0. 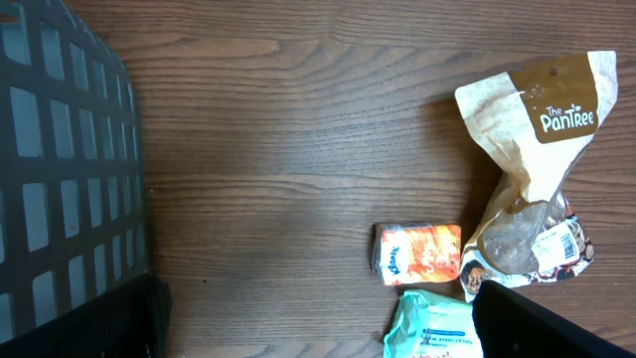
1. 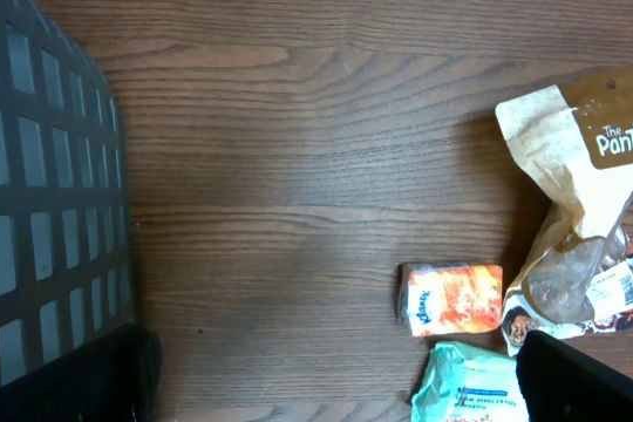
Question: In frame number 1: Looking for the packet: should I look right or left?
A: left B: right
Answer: B

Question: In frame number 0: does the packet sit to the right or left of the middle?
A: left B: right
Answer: B

